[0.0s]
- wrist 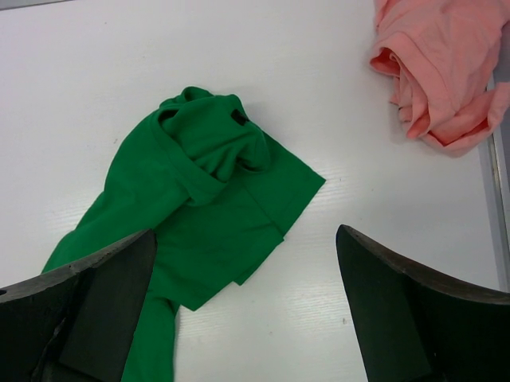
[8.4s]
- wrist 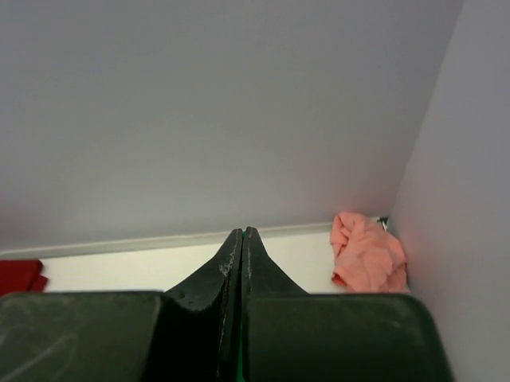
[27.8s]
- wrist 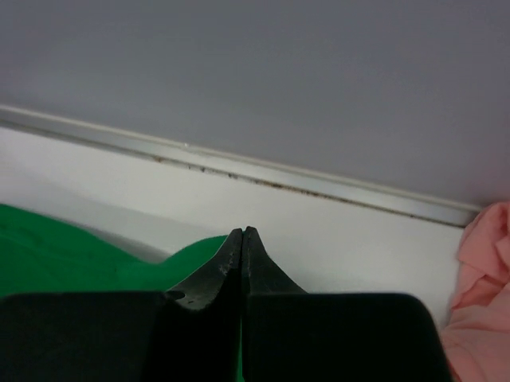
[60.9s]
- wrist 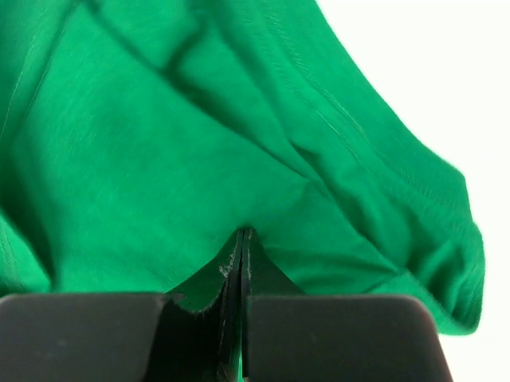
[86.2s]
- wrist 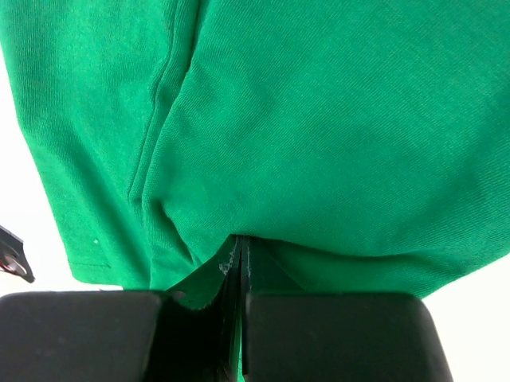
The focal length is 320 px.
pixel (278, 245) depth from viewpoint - 5.2 inches
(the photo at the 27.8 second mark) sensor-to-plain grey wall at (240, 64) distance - 10.9 inches
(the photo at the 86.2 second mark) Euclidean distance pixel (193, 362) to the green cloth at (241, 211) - 3.1 inches
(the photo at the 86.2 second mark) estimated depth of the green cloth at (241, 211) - 4.9 inches
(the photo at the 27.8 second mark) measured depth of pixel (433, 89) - 9.1 inches
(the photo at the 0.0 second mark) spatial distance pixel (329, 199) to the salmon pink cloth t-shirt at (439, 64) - 7.3 inches
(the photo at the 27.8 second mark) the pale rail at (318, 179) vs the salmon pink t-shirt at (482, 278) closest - the salmon pink t-shirt
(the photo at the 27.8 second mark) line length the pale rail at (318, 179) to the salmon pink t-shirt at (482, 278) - 8.6 inches
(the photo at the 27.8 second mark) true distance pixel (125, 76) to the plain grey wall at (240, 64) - 6.4 inches
